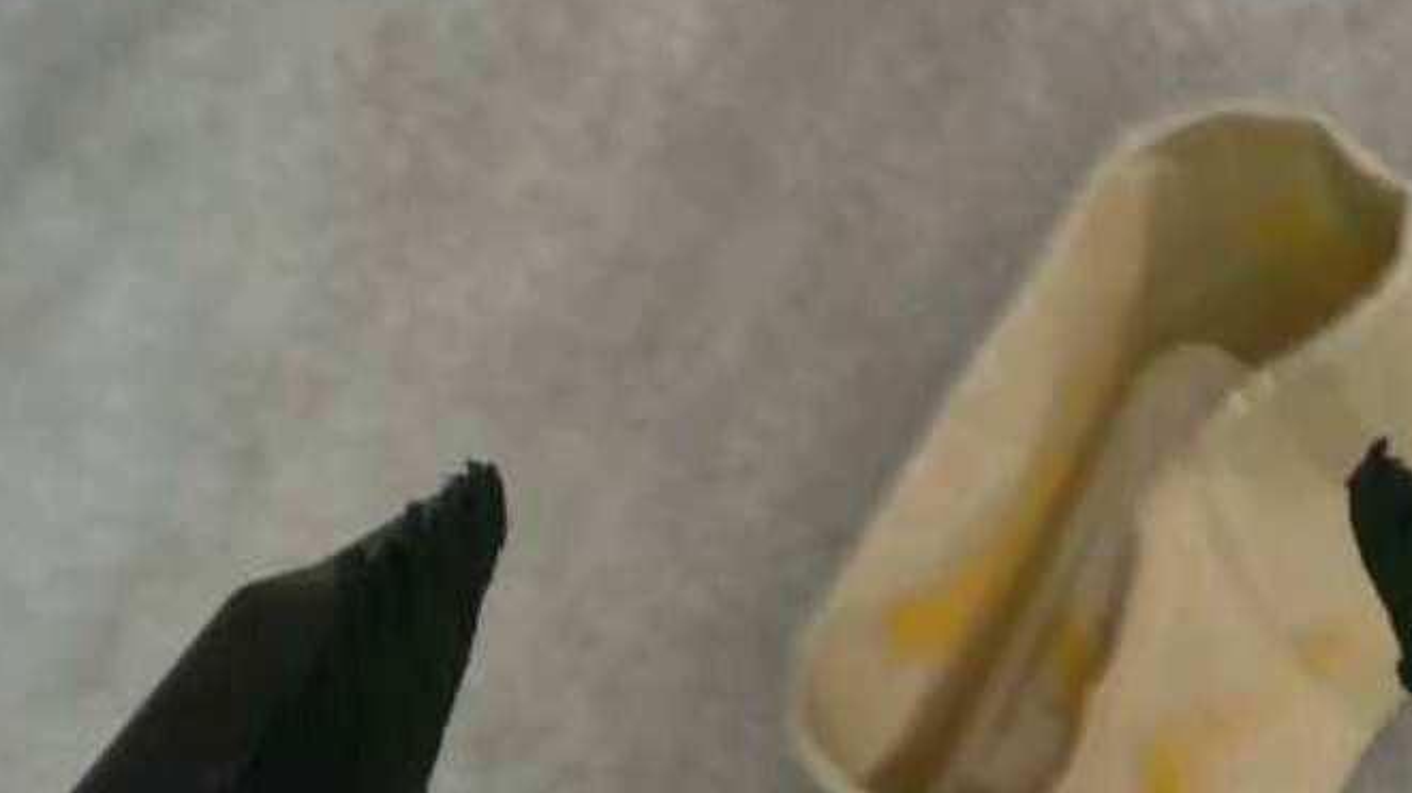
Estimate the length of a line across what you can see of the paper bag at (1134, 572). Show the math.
True span ≈ 13.1 cm
Edge pixels: (913, 455), (1391, 710)
Span in the image = sqrt((1391 - 913)^2 + (710 - 455)^2) = 542 px
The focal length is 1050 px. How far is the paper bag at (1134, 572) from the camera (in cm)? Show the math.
Depth = focal length * true span / span in the image = 1050 * 13.1 / 542 = 25.4 cm
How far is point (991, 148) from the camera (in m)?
0.331
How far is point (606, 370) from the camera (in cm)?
34.7
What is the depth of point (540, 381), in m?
0.353
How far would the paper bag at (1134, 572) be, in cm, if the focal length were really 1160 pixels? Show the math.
Depth = focal length * true span / span in the image = 1160 * 13.1 / 542 = 28.0 cm
